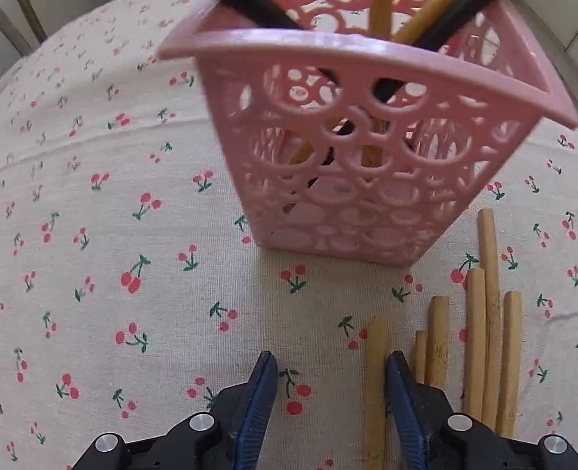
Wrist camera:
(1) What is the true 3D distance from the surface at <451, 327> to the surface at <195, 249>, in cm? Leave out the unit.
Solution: 11.8
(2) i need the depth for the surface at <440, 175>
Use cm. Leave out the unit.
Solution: 7.4
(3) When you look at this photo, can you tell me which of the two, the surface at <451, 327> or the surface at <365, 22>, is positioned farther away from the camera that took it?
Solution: surface at <365, 22>
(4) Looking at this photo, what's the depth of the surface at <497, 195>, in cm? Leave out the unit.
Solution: 15.0
